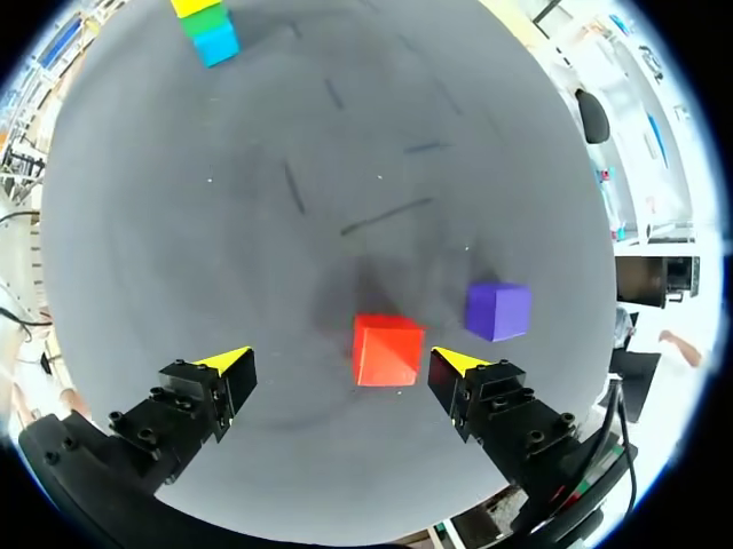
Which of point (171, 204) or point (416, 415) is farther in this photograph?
point (416, 415)

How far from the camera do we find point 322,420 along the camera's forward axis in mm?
138

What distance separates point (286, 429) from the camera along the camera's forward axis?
13.6 centimetres

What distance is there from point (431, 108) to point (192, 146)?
0.165 metres

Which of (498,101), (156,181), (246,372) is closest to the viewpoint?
(246,372)

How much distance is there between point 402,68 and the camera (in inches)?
5.26

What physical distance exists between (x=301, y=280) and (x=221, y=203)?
68mm

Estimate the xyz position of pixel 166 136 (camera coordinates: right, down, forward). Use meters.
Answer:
(-0.134, -0.095, 0.119)

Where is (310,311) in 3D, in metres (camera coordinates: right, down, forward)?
(-0.022, 0.025, 0.133)

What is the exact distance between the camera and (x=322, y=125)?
0.130 metres

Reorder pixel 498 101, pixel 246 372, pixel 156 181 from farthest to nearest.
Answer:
1. pixel 498 101
2. pixel 156 181
3. pixel 246 372

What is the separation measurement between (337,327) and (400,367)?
0.044 metres

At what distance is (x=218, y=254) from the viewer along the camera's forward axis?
0.416ft

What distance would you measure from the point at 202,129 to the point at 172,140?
0.087 feet

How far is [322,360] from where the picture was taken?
0.135m

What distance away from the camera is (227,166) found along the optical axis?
0.126 meters

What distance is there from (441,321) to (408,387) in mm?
48

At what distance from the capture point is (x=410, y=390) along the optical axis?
0.465 ft

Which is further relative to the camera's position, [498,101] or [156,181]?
[498,101]

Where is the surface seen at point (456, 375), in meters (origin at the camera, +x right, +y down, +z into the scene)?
(0.040, 0.042, 0.079)

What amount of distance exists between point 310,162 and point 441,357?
12.4 centimetres

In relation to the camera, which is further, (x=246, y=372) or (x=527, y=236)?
(x=527, y=236)

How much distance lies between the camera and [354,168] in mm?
133
